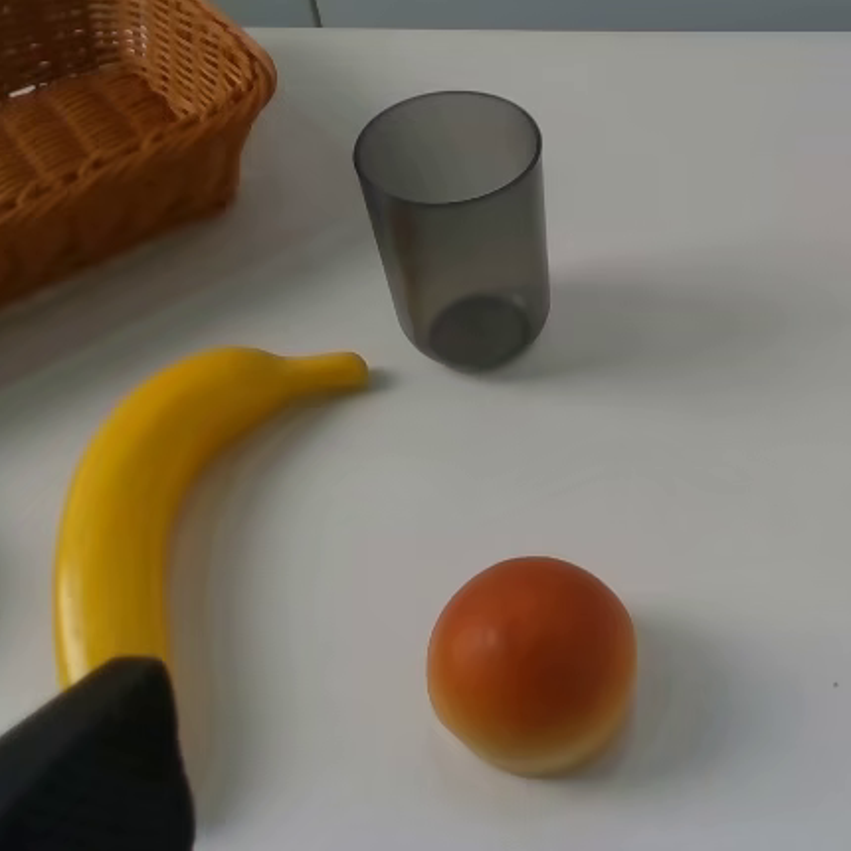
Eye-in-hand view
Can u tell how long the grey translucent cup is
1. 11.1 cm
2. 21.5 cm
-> 1. 11.1 cm
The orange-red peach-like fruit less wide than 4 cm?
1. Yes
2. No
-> 2. No
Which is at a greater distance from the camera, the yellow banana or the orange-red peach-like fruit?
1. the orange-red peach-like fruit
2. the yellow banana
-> 2. the yellow banana
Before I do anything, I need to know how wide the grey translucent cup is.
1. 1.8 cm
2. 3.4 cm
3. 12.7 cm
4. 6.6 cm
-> 4. 6.6 cm
